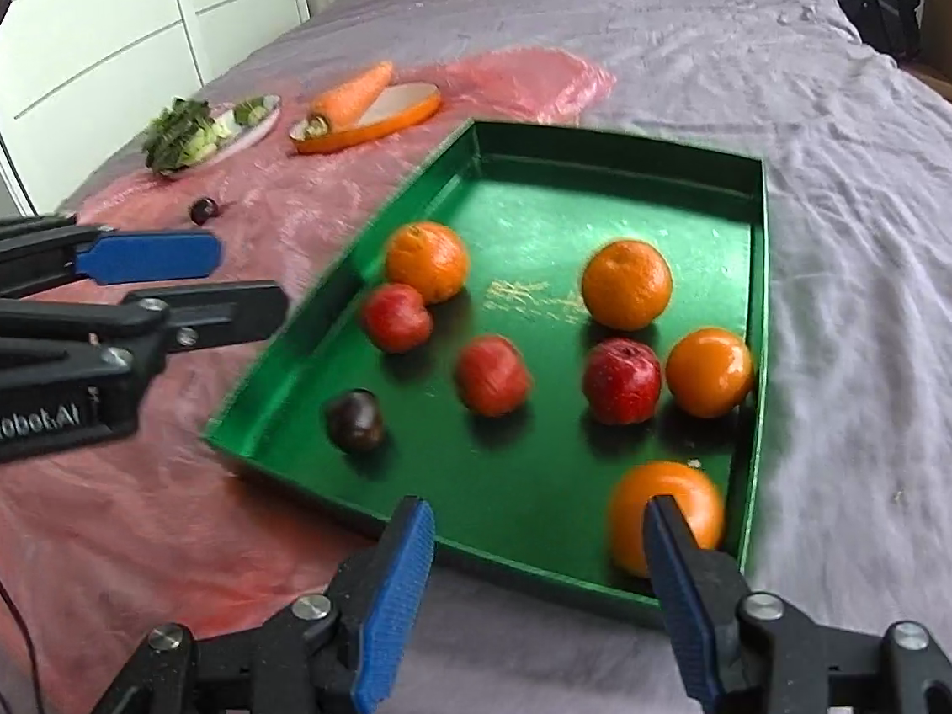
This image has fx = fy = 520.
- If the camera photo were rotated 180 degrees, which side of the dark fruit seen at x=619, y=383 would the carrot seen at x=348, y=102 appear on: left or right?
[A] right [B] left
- A
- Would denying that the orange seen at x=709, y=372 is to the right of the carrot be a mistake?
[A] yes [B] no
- A
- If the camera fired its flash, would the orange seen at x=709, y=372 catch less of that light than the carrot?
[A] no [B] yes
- A
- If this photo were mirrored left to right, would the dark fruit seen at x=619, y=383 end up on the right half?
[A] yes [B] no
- B
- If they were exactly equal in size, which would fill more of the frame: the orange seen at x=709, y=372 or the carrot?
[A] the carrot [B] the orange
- B
